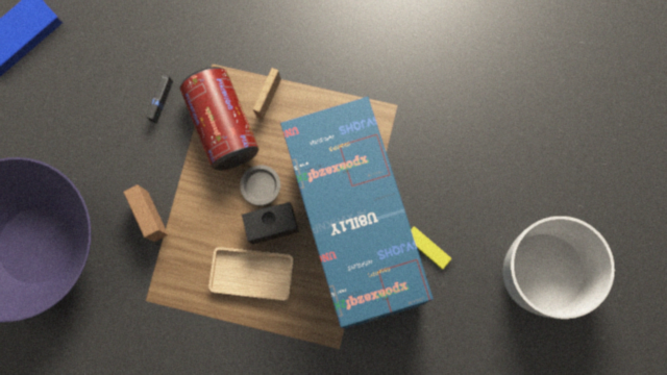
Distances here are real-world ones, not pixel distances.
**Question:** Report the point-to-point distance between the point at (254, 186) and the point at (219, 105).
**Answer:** 11.9 centimeters

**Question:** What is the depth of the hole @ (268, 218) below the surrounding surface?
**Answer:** 1.1 centimeters

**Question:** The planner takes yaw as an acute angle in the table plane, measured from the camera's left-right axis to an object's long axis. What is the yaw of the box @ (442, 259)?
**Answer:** 41°

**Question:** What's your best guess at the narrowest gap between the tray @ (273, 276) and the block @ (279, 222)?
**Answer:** 0.9 centimeters

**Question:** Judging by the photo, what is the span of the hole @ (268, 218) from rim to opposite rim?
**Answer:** 1.8 centimeters

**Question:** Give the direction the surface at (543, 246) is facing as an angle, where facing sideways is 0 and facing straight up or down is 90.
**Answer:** 90°

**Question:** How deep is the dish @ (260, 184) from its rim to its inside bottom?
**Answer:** 0.7 centimeters

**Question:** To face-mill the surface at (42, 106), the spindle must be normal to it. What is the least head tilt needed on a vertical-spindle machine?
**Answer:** 0°

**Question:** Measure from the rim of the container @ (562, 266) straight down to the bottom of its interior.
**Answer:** 9.7 centimeters

